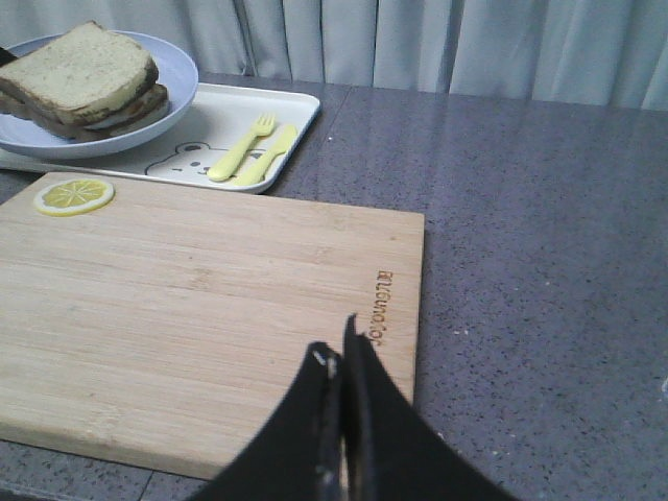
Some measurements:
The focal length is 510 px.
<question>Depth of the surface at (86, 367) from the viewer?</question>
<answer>27.4 cm</answer>
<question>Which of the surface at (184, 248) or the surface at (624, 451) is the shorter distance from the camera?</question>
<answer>The surface at (624, 451)</answer>
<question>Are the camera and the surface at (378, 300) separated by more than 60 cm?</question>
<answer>No</answer>
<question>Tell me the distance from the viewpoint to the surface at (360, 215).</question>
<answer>41.1 cm</answer>
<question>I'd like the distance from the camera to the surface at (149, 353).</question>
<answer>28.4 cm</answer>
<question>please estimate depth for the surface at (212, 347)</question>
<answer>28.9 cm</answer>
